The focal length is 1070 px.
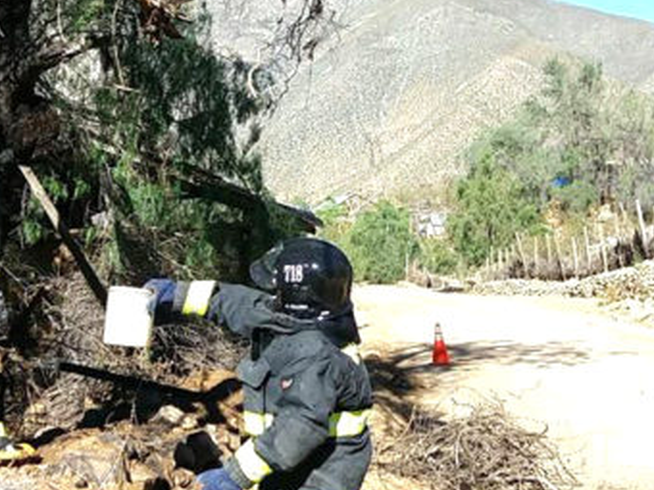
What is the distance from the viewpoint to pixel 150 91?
27.9ft

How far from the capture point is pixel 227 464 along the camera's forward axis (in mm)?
4283

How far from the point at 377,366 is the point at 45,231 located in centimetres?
712

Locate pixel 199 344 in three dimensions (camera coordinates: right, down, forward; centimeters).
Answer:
(-93, 73, 772)

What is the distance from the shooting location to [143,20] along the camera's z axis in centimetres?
770

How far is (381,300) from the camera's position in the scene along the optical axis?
25925 mm

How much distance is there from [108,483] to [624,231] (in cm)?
2898

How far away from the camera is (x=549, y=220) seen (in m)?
45.0

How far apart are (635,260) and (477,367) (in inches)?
675

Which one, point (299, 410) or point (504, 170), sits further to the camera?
point (504, 170)

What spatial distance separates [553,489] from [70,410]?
3.03m

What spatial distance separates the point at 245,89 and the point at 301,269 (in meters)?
5.10

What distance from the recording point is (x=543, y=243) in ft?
127

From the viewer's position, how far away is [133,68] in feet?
27.7

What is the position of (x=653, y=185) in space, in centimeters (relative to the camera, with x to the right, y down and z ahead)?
(1148, -209, 3889)

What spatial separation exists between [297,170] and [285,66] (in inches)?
2331

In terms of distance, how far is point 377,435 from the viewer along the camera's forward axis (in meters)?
8.52

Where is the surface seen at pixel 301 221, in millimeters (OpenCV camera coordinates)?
(-236, -204, 9522)

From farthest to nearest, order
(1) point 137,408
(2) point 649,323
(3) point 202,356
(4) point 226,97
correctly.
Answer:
(2) point 649,323 → (4) point 226,97 → (3) point 202,356 → (1) point 137,408

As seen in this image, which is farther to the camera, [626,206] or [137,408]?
[626,206]

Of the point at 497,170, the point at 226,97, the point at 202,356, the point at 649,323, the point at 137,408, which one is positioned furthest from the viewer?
the point at 497,170

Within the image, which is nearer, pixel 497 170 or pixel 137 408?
pixel 137 408

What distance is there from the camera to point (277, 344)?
4400mm
